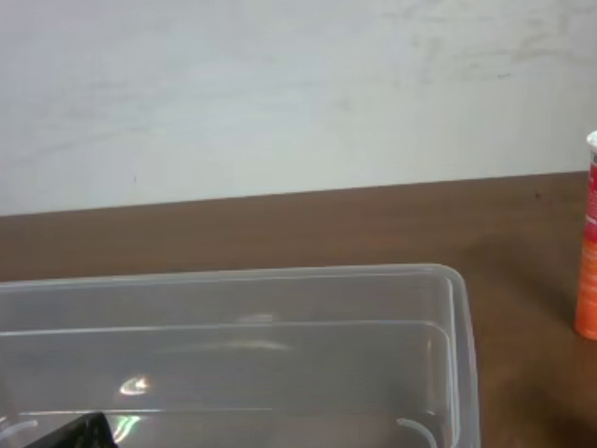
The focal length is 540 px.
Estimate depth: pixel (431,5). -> around 52.2 cm
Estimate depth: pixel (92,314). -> around 32.9 cm
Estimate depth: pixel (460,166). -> around 59.2 cm
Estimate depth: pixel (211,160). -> around 64.7 cm
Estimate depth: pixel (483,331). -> around 36.5 cm
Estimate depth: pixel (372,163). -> around 61.0 cm
